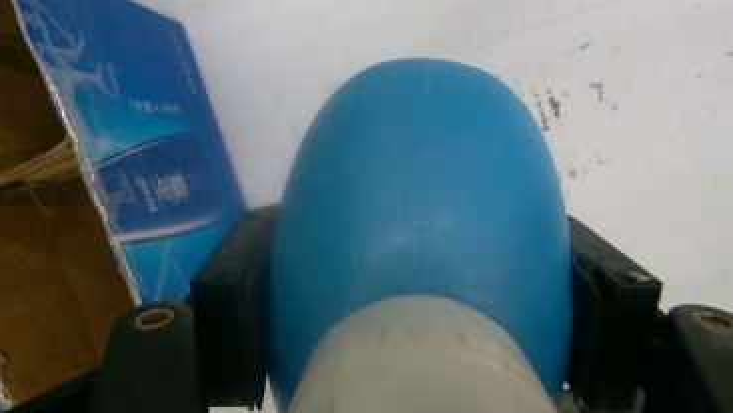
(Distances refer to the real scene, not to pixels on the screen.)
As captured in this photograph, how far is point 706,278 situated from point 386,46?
318mm

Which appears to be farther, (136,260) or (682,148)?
(682,148)

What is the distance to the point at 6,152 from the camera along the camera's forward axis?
0.863 ft

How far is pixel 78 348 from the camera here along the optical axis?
27.4cm

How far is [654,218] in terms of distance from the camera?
347 mm

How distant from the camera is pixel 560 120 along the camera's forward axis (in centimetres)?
33.7

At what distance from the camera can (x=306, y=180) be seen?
0.270ft

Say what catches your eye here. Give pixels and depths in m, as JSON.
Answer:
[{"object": "box", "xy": [24, 226], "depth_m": 0.261}, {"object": "blue rounded bottle", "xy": [420, 236], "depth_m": 0.071}]

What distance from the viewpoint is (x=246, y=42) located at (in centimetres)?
34.0

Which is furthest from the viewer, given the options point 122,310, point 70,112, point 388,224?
point 122,310

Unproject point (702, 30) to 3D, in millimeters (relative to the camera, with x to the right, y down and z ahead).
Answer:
(244, -128, 318)

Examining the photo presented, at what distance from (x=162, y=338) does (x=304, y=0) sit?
32.3 centimetres

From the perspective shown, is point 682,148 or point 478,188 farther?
point 682,148

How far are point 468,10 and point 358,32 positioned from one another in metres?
0.08

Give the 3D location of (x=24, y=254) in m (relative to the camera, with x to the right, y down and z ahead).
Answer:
(-0.207, 0.029, 0.257)

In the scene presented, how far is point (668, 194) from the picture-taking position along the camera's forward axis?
1.125 feet

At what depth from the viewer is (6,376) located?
22.9 centimetres

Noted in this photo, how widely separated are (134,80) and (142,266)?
0.11 meters
